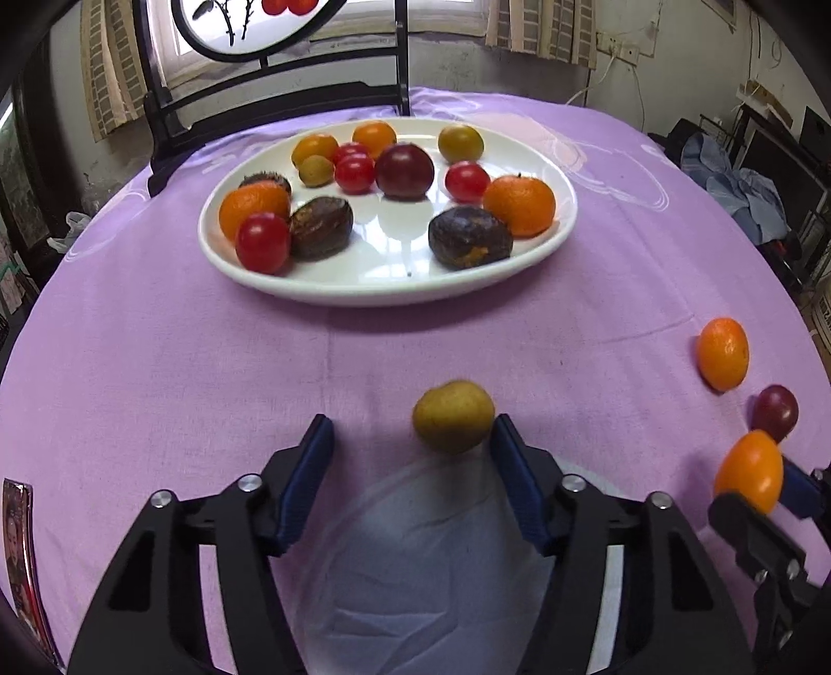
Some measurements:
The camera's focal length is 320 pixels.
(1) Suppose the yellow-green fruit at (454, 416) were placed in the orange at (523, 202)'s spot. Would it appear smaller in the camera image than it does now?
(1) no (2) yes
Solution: (2)
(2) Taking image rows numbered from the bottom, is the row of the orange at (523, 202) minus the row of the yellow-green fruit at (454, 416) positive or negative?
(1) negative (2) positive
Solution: (2)
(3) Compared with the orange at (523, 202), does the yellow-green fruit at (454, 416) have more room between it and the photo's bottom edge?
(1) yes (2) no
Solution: (2)
